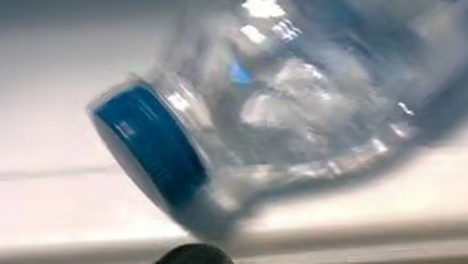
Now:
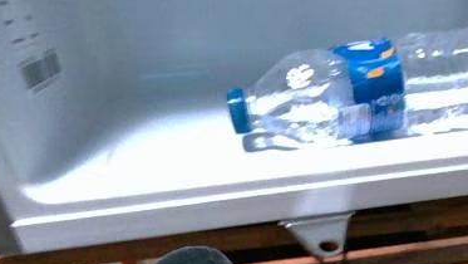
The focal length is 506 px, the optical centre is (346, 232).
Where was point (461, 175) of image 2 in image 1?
out of view
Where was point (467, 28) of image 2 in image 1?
out of view
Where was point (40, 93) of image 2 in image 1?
out of view
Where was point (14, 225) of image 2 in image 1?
out of view
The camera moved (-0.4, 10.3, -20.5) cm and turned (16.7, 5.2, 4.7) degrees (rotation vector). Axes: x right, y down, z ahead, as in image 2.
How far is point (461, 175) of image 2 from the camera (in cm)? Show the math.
In image 1: out of view, so can't triangulate
Estimated depth ≈ 32.9 cm
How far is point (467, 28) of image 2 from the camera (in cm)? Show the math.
In image 1: out of view, so can't triangulate
Estimated depth ≈ 40.0 cm
